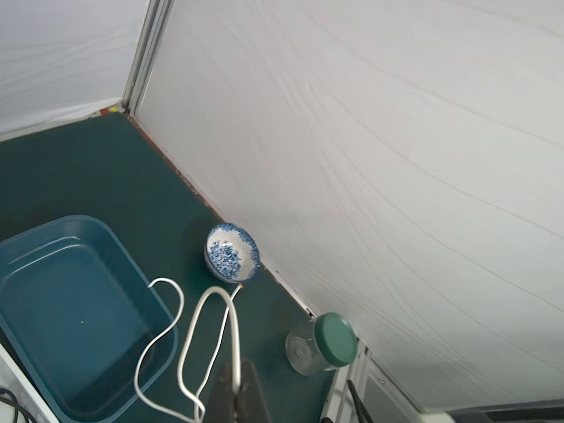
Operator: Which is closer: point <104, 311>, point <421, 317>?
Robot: Point <104, 311>
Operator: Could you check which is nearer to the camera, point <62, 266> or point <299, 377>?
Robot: Point <62, 266>
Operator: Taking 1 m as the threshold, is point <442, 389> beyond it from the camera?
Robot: No
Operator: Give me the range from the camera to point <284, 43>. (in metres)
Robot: 0.502 m
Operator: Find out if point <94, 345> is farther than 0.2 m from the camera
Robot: Yes
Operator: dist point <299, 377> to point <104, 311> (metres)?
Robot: 0.373 m
